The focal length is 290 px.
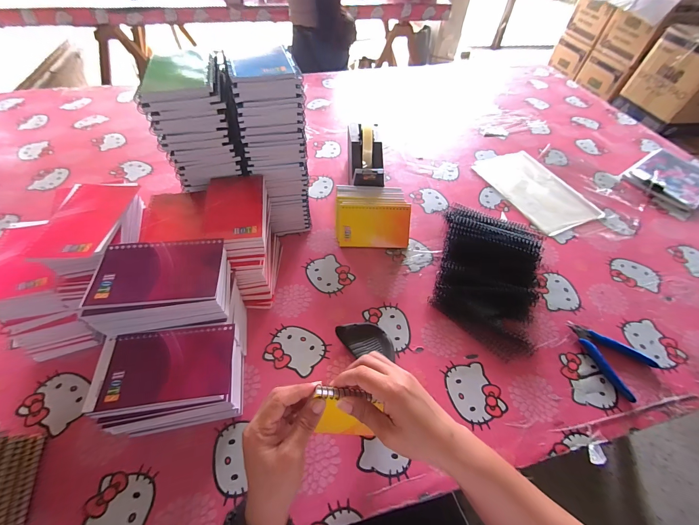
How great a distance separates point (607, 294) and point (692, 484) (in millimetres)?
1203

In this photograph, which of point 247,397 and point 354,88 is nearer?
point 247,397

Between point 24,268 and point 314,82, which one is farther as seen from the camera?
point 314,82

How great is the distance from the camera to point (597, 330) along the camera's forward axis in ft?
1.598

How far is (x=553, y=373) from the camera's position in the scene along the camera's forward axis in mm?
441

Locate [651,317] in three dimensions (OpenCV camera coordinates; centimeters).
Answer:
(51.9, 9.5, 50.5)

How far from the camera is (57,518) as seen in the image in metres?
0.326

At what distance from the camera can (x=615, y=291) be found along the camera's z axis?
1.765ft

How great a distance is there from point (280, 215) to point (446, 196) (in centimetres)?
38.0

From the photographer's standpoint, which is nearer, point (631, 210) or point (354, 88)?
point (631, 210)

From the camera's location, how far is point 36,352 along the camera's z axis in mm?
417

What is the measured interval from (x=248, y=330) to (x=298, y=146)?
29.8 centimetres

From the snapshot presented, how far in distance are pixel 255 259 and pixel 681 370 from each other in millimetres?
659

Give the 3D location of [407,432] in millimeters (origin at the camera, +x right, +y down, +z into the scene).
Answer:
(52, 150, 260)

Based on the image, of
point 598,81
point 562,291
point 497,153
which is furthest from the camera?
point 598,81

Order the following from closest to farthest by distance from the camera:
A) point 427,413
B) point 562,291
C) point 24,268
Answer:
point 427,413 < point 24,268 < point 562,291

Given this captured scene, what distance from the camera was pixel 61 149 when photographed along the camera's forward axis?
0.732 meters

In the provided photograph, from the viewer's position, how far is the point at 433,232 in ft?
1.977

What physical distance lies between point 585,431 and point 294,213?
21.67 inches

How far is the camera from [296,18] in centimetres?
142.6

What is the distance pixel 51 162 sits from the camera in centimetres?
69.9

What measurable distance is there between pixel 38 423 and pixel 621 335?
0.863 m

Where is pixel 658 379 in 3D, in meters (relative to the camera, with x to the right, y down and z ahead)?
(0.463, 0.174, 0.440)
